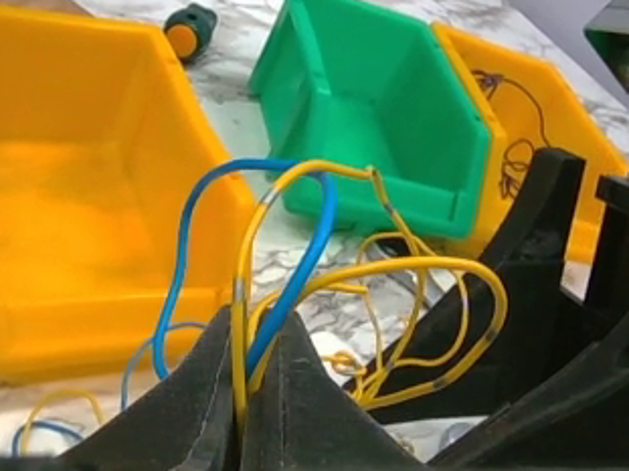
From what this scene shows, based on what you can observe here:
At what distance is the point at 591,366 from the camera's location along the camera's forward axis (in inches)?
8.49

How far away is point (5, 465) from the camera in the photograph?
0.033 meters

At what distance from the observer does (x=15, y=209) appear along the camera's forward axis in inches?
15.39

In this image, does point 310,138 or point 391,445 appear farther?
point 310,138

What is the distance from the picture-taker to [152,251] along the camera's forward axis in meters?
0.409

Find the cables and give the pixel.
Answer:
(375,269)

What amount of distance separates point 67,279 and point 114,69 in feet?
0.392

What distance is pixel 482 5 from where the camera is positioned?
0.938m

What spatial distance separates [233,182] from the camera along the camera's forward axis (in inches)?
13.80

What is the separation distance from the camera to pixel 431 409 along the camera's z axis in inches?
11.36

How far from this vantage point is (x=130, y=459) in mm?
77

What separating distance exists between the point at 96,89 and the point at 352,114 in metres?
0.231

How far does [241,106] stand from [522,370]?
1.063 feet

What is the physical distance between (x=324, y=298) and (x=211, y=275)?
9.9 centimetres

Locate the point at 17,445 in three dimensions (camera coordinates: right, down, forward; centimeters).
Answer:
(-11.6, 8.2, 30.5)

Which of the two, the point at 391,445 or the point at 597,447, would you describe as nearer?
the point at 391,445

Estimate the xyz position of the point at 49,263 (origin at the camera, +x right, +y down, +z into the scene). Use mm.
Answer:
(-127, 13, 375)
